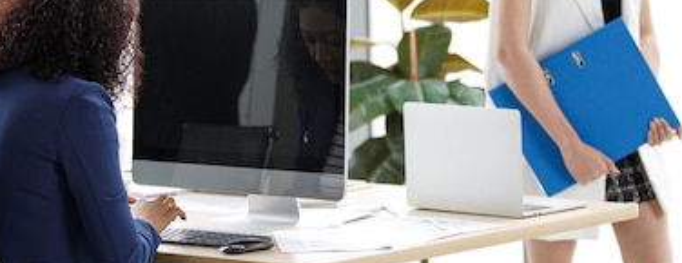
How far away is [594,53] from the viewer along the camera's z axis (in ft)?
13.0

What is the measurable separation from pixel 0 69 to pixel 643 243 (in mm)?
1583

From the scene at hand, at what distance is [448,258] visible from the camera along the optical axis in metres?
5.84

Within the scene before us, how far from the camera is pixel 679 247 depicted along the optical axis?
5.31 meters

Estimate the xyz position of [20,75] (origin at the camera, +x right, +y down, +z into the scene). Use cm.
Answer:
(-58, -10, 327)

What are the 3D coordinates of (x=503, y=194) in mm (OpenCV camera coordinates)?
(325, 127, 3640)

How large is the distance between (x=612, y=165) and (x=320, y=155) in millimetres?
701

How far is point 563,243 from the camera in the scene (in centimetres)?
418

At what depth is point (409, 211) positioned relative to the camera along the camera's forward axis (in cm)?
382

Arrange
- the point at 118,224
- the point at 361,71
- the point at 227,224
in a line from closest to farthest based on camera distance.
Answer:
1. the point at 118,224
2. the point at 227,224
3. the point at 361,71

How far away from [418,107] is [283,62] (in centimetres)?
29

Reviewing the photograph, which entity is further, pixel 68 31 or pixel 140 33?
pixel 140 33

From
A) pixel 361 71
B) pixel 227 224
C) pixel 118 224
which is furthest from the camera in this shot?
pixel 361 71

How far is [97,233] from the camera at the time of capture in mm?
3165

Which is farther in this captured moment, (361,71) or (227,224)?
(361,71)

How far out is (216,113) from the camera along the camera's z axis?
384 cm

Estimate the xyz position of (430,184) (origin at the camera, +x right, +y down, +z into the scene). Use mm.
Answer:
(187, 109, 3777)

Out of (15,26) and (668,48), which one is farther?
(668,48)

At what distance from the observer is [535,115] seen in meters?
4.00

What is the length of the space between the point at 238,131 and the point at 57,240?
0.71 m

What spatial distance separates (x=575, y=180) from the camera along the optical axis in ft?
13.2

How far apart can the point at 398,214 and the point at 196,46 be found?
56cm

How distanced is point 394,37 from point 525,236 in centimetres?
242
